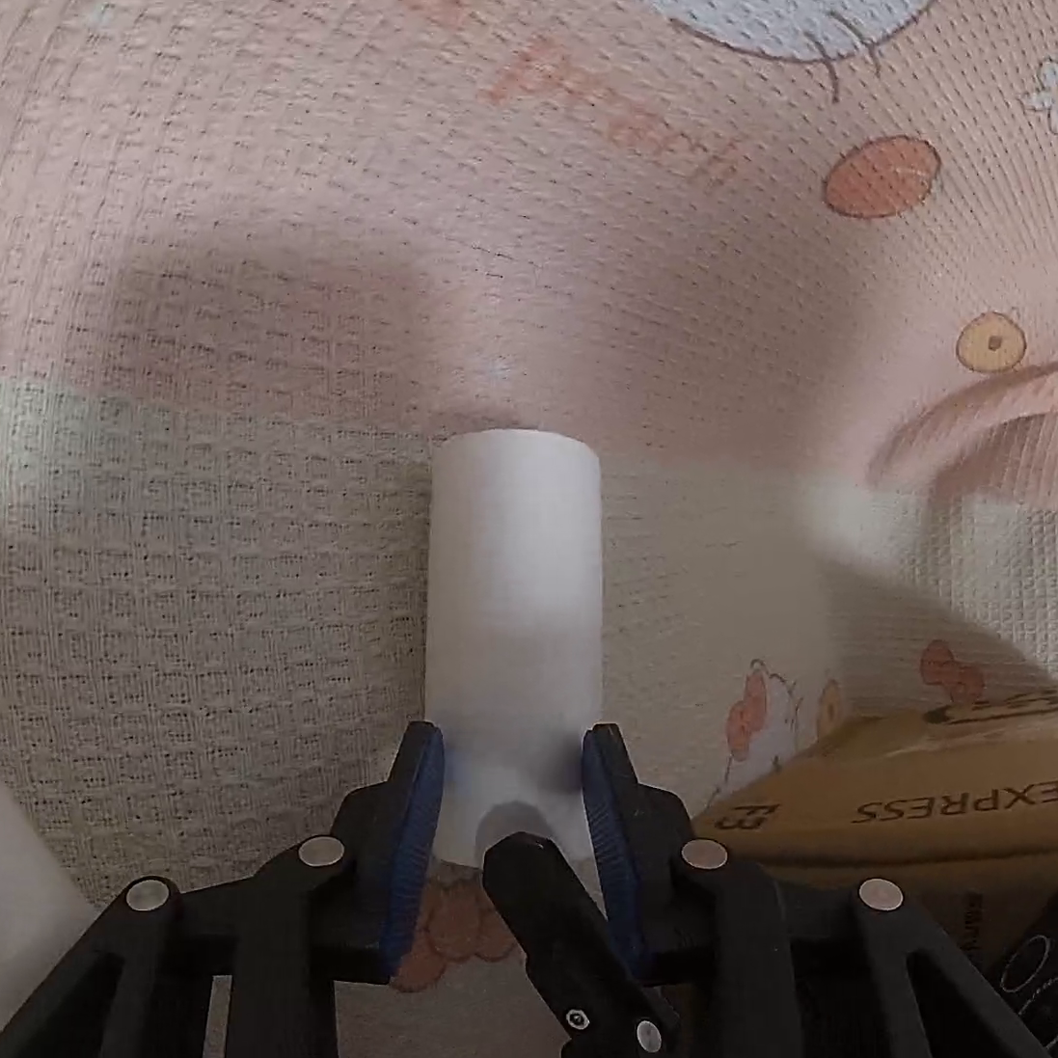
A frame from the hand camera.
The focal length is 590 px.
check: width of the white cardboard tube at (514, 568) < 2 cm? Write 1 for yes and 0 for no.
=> 0
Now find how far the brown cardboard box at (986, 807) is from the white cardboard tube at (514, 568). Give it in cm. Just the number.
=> 16.3
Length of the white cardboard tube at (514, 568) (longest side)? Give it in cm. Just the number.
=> 8.7
